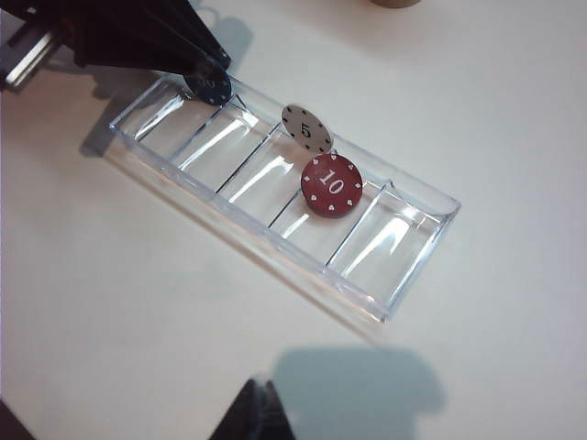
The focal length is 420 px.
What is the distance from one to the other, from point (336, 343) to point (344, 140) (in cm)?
13.2

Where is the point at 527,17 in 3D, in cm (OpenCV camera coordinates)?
(17.4, -15.3, 31.8)

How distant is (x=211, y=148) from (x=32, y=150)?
0.13m

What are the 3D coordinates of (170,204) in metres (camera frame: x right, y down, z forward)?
(-0.082, -0.009, 0.267)

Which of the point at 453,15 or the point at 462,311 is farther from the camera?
the point at 453,15

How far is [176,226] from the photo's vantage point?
0.854ft

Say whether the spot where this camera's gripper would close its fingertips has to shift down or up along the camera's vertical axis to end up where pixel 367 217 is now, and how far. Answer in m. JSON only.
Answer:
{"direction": "up", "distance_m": 0.038}

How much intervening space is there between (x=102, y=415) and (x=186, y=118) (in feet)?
0.63

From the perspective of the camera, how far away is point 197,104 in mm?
300

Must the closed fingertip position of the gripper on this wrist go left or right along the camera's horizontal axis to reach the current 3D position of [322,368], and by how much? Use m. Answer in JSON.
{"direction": "right", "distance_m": 0.021}

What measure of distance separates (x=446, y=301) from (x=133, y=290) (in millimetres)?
179

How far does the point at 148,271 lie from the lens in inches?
9.80

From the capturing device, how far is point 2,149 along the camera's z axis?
29.3cm

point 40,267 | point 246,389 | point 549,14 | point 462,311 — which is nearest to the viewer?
point 246,389

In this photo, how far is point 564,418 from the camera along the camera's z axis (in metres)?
0.20

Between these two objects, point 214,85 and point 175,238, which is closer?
point 175,238

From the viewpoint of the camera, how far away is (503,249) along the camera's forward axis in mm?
242

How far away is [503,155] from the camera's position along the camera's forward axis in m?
0.27

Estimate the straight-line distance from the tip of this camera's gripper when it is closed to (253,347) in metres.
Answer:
0.14

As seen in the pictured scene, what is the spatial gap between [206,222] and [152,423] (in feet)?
0.37

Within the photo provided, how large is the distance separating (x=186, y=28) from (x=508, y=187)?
0.21 meters

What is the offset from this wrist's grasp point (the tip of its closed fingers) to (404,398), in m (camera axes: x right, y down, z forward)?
(0.063, 0.054, 0.116)

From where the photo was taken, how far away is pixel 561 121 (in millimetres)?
277

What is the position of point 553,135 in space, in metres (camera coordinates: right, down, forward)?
(0.166, -0.055, 0.273)

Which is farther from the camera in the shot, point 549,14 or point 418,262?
point 549,14

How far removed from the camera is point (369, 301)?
9.19 inches

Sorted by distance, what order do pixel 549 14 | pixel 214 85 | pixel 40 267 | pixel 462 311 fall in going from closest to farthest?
pixel 462 311, pixel 40 267, pixel 214 85, pixel 549 14
